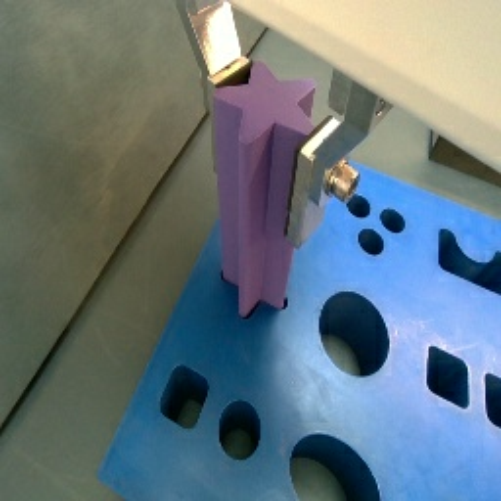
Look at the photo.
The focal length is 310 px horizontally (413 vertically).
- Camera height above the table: 0.224 m
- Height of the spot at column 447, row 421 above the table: 0.059 m
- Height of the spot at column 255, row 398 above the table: 0.060 m
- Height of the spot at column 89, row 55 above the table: 0.085 m
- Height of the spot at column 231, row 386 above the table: 0.060 m
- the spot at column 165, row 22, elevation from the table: 0.070 m
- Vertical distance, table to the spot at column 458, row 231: 0.048 m
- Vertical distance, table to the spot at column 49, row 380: 0.000 m
